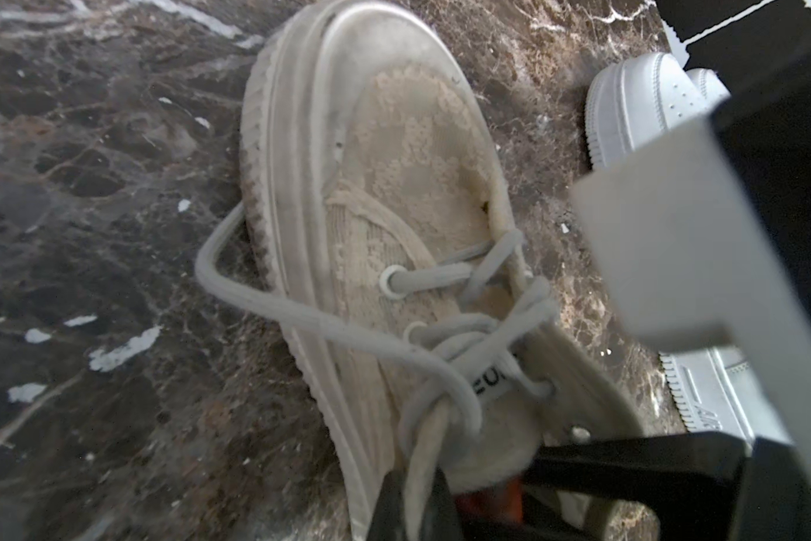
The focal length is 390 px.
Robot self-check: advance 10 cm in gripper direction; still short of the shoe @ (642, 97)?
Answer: Yep
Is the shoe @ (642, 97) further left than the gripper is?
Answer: Nope
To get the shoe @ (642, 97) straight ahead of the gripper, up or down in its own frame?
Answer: Up
